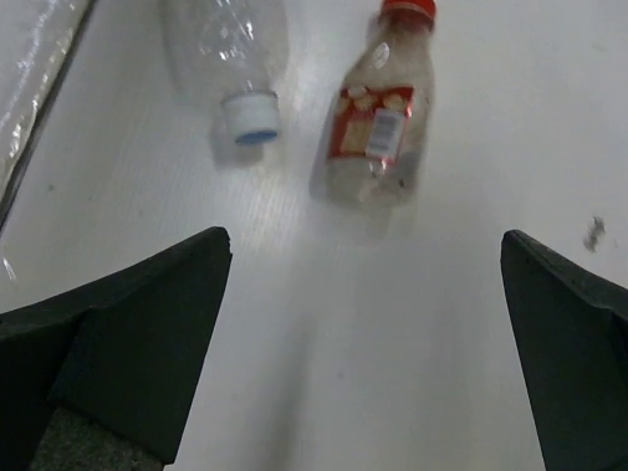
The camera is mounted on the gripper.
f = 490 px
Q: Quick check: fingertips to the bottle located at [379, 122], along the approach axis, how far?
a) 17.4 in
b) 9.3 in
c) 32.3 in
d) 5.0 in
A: d
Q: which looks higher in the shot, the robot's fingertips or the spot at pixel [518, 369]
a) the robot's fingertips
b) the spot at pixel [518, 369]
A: a
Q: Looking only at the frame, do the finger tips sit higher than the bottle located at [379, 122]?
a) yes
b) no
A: b
